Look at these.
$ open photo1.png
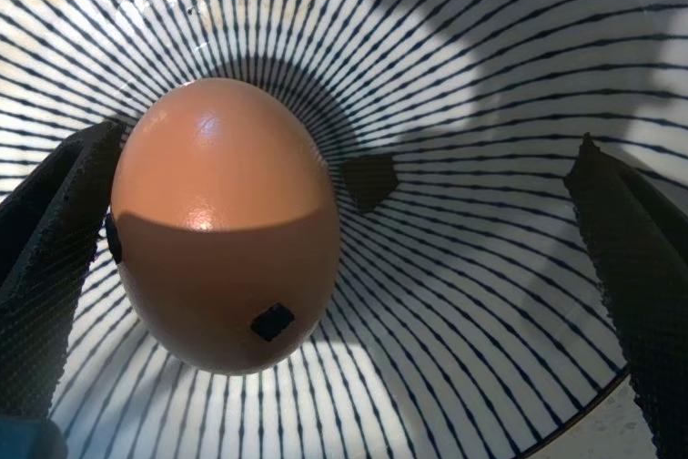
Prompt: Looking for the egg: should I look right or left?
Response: Left

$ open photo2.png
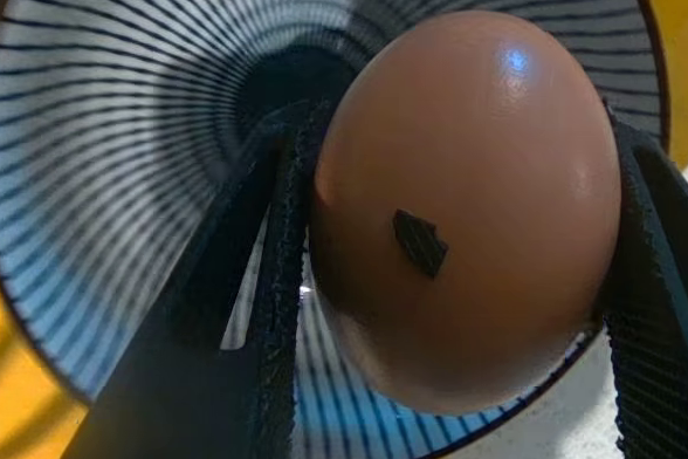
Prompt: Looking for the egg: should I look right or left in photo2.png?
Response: Right

